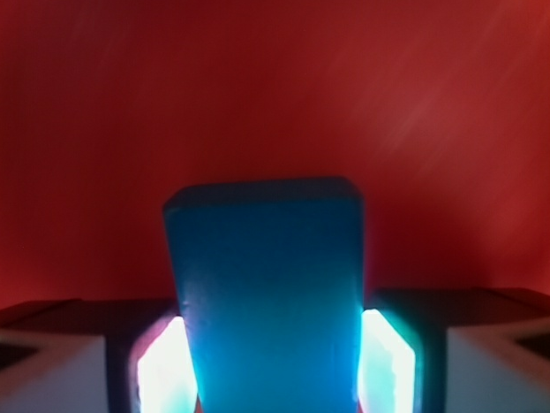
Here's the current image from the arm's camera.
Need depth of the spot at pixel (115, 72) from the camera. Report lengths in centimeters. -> 6.7 cm.
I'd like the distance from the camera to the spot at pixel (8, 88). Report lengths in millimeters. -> 68 mm.
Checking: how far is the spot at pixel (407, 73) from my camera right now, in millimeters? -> 67 mm.
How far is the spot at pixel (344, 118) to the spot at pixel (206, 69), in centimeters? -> 3.4 cm.
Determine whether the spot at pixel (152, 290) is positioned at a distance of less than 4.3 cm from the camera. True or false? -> False.
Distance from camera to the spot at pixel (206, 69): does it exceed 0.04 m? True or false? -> True.
